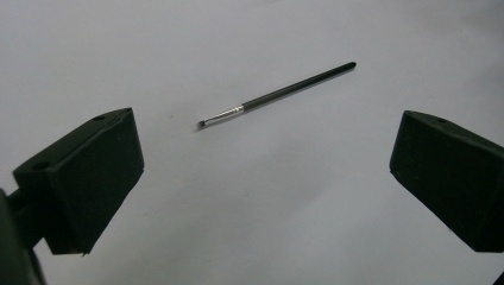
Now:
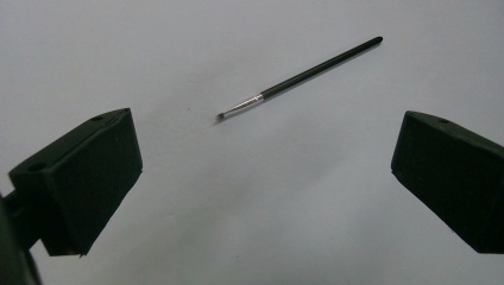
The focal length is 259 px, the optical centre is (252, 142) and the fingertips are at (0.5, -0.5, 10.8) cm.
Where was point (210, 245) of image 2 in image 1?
[184, 248]
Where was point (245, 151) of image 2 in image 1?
[224, 157]
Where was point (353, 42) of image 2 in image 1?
[328, 65]
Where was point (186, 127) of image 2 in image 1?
[167, 132]
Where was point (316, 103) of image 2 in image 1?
[294, 117]
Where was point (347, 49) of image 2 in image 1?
[324, 71]
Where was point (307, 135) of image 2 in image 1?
[285, 146]
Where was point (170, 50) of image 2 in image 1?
[158, 62]
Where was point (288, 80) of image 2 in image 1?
[269, 94]
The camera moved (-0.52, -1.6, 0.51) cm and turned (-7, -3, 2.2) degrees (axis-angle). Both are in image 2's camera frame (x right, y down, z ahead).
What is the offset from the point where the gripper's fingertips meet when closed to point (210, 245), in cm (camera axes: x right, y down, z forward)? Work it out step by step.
In image 1: (184, 248)
Lens distortion: small
Corrected for the turn = (184, 248) rotated by (7, 3, -2.2) degrees = (204, 214)
Parallax in y = 214 - 245 = -31 px
Pixels from centre = 214 - 142 = 72 px
Depth = (focal length * move down - pixels from centre * move ahead) / parallax = (259 * (-1.6) - 72 * 0.51) / (-31) = (-414.4 - 36.72) / (-31) = -451.12 / (-31) = 14.6 cm
Right of the camera = (x - centre x) * depth / focal length = (210 - 252) * 14.6 / 259 = -2.4 cm
Down from the camera = (y - centre y) * depth / focal length = (245 - 142) * 14.6 / 259 = 5.8 cm
Offset = (right, down, depth) - fingertips = (-2.4, 5.8, 14.6) - (0.5, -0.5, 10.8) = (-2.9, 6.3, 3.8) cm
Would closing now pinch that exact spot? no
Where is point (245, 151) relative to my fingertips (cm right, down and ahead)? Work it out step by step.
In image 1: (224, 157)
Lens distortion: small
Corrected for the turn = (224, 157) rotated by (7, 3, -2.2) degrees = (238, 126)
Parallax in y = 126 - 151 = -25 px
Pixels from centre = 126 - 142 = -16 px
Depth = (focal length * move down - pixels from centre * move ahead) / parallax = (259 * (-1.6) - (-16) * 0.51) / (-25) = (-414.4 - (-8.16)) / (-25) = -406.24 / (-25) = 16.2 cm
Right of the camera = (x - centre x) * depth / focal length = (245 - 252) * 16.2 / 259 = -0.4 cm
Down from the camera = (y - centre y) * depth / focal length = (151 - 142) * 16.2 / 259 = 0.6 cm
Offset = (right, down, depth) - fingertips = (-0.4, 0.6, 16.2) - (0.5, -0.5, 10.8) = (-0.9, 1.1, 5.4) cm
Would closing now pinch that exact spot? no
